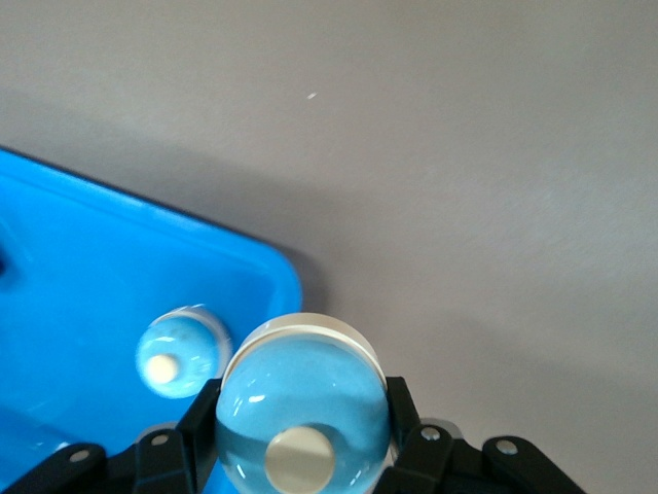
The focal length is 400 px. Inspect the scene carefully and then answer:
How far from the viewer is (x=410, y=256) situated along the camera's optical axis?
0.905 feet

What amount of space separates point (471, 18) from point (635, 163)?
13.9 centimetres

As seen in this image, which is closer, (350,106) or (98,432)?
(350,106)

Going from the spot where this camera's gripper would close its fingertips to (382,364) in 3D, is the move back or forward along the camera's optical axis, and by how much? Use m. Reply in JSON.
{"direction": "forward", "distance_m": 0.123}

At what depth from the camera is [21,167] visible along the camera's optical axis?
278mm

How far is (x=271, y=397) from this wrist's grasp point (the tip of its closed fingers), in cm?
5.0

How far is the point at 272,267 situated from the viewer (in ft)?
0.843

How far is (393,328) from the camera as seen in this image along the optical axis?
0.283m

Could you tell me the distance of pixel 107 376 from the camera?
0.319 meters

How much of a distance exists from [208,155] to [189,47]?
0.077m

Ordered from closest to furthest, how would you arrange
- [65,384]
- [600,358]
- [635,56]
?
1. [635,56]
2. [600,358]
3. [65,384]

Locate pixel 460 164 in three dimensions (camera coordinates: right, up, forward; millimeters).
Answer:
(86, 56, 265)

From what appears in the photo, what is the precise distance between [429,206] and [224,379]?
7.22 inches

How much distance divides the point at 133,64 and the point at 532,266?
0.317 m

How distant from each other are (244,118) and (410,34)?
0.414 feet

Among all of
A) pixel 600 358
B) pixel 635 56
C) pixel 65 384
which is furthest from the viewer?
pixel 65 384

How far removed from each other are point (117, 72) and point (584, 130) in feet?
1.073

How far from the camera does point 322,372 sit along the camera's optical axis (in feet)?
0.395

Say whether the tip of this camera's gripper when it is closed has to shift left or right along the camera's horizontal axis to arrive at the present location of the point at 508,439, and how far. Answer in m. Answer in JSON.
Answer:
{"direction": "right", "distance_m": 0.058}

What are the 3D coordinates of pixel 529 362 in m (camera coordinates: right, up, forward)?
(0.137, -0.078, 0.272)

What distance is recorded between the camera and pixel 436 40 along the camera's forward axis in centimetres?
25.8

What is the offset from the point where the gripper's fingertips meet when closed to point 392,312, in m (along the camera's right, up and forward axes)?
(0.054, 0.015, 0.118)

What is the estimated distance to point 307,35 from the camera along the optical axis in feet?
0.885

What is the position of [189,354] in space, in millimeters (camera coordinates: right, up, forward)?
(-95, -71, 266)

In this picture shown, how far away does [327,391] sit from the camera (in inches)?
4.64

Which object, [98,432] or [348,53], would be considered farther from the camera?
[98,432]

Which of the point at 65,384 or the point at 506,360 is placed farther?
the point at 65,384
